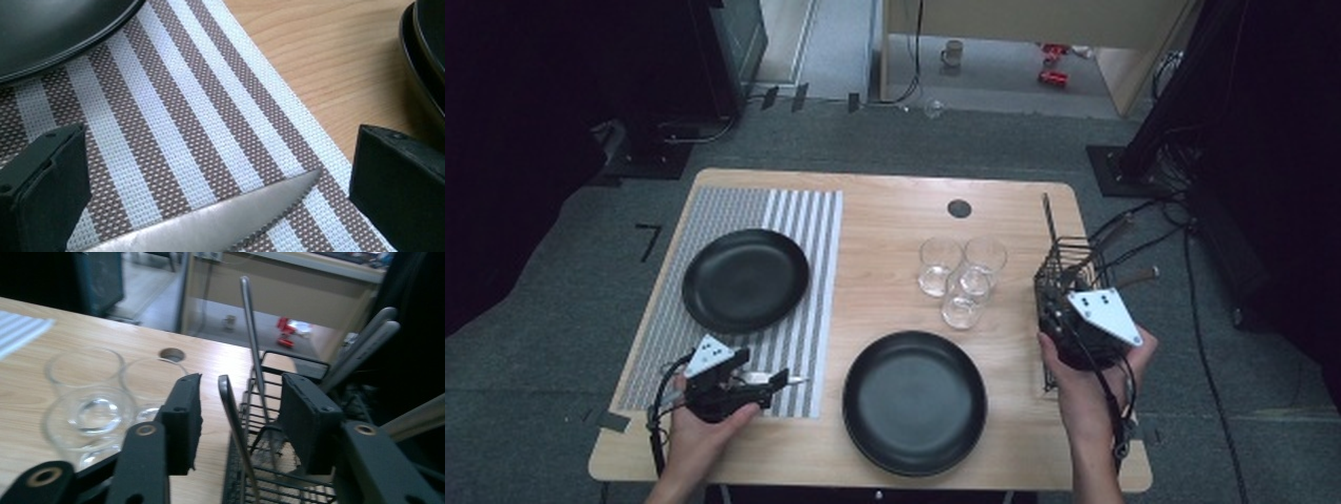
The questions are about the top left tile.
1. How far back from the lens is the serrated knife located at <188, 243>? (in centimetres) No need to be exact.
11cm
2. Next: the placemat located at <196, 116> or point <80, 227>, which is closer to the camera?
Point <80, 227>
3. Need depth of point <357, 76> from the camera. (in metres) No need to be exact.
0.21m
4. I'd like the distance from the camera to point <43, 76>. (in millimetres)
135mm
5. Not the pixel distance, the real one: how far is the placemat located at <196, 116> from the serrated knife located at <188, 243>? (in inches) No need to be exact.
2in
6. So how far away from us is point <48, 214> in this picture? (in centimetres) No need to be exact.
7cm
